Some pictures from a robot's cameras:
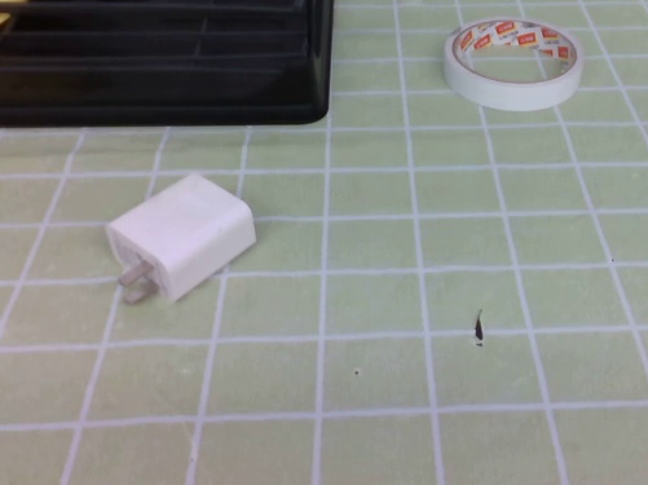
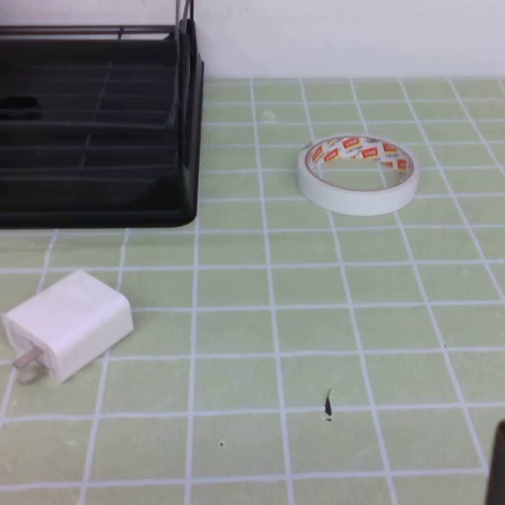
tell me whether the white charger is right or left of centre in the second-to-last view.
Left.

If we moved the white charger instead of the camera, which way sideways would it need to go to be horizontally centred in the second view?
Right.

